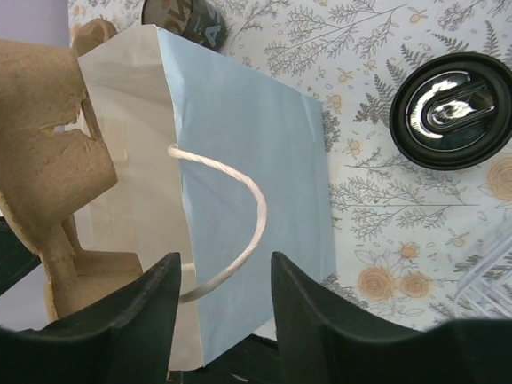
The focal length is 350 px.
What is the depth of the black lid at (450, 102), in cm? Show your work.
Actual span ≈ 8.8 cm
Edges: (450, 54), (450, 169)
Span in the image = 169 - 54 = 115 px
Distance from the camera = focal length · actual span / span in the image = 350 · 8.8 / 115 = 26.8 cm
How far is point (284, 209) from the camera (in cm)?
31.7
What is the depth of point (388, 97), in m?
0.381
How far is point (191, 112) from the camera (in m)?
0.213
